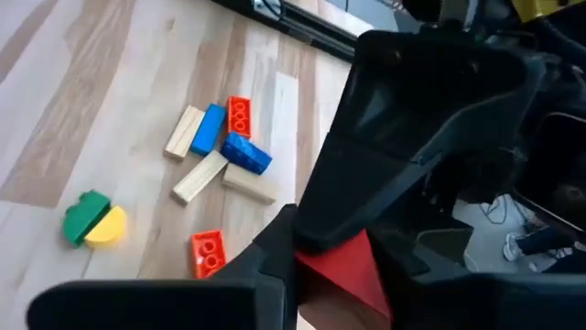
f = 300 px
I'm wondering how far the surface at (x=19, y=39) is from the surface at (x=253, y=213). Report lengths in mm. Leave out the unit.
343
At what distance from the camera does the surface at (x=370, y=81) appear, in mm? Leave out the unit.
108
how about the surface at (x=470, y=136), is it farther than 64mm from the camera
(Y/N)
Y.
